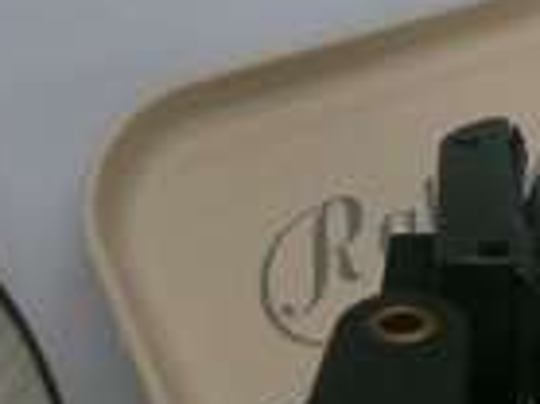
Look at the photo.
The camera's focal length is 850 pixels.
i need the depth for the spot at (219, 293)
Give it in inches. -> 7.4
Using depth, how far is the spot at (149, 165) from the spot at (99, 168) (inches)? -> 0.6
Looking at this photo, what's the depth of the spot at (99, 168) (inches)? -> 7.4
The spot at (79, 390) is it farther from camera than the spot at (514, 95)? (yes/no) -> No.
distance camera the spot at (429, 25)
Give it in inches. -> 8.6
